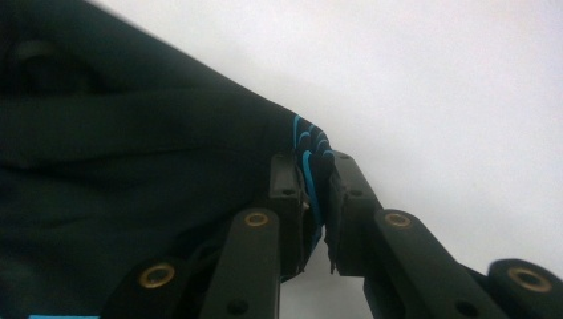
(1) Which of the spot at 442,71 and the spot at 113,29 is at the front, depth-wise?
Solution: The spot at 113,29, by the look of it.
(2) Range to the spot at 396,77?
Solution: The camera is 6.6 inches from the spot at 396,77.
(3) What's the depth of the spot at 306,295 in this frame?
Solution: It's 4.8 inches away.
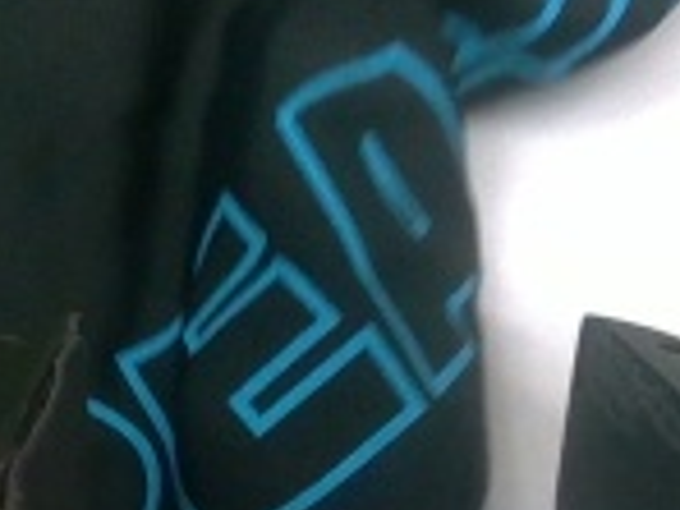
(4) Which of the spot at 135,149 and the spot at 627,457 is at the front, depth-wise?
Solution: The spot at 627,457, by the look of it.
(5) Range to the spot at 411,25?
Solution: The camera is 6.0 inches from the spot at 411,25.
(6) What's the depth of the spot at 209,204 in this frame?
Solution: It's 6.1 inches away.
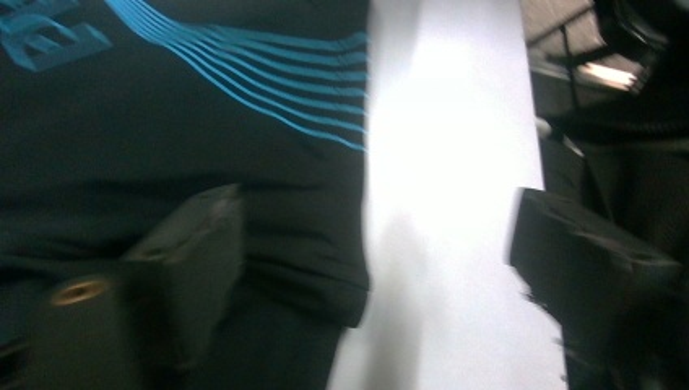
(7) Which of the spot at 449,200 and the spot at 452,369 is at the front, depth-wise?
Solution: The spot at 452,369, by the look of it.
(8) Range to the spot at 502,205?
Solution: The camera is 6.7 inches from the spot at 502,205.
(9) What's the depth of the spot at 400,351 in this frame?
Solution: It's 5.3 inches away.
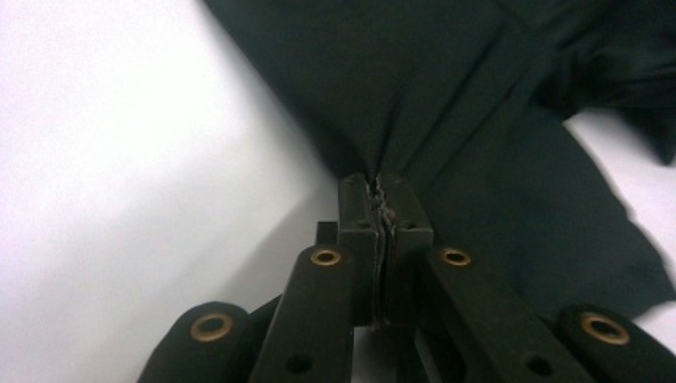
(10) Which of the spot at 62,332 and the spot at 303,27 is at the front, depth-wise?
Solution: The spot at 62,332, by the look of it.
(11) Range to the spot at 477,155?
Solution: The camera is 5.0 inches from the spot at 477,155.
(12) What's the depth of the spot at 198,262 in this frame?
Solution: It's 4.5 inches away.
